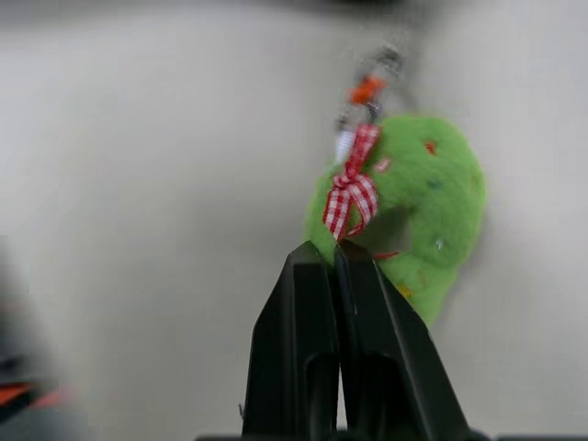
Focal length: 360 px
I need to know: is the green wreath charm @ (412, 201) over 20 centimetres from the camera?
A: No
B: Yes
A
The surface at (349, 322) is how far from the camera?
A: 7 centimetres
B: 11 centimetres
A
ok so the surface at (290, 283) and the surface at (458, 197), which one is further away from the camera in this shot
A: the surface at (290, 283)
B: the surface at (458, 197)
B
If I drew a straight line from the surface at (276, 312) to the surface at (458, 197), how long would it be?
A: 6 centimetres
B: 3 centimetres
A
How far is the surface at (480, 182) from me, looking through this camera?
A: 45 centimetres
B: 11 centimetres
C: 5 centimetres
D: 22 centimetres
B
How far is the surface at (328, 171) from me, looking through this camera?
A: 11 centimetres
B: 6 centimetres
C: 3 centimetres
D: 2 centimetres
A
Distance of the surface at (276, 312) from the lens?
A: 7 centimetres
B: 13 centimetres
C: 4 centimetres
A
Tell me the distance from the viewpoint to the surface at (422, 245).
A: 11 centimetres
B: 1 centimetre
C: 5 centimetres
D: 2 centimetres
A
